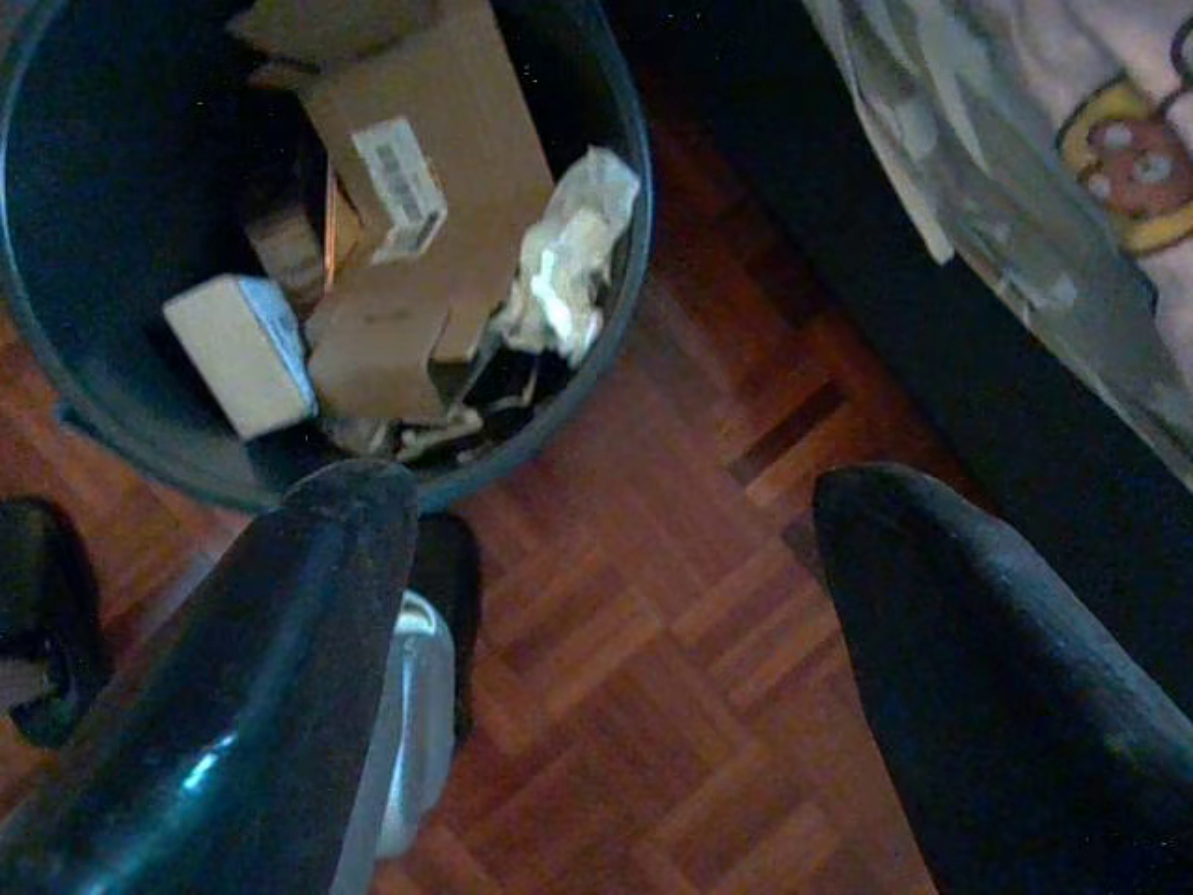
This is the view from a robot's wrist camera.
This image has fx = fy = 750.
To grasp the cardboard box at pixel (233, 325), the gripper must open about 6 centimetres.
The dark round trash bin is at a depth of 38 centimetres.
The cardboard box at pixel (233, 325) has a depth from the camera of 40 centimetres.
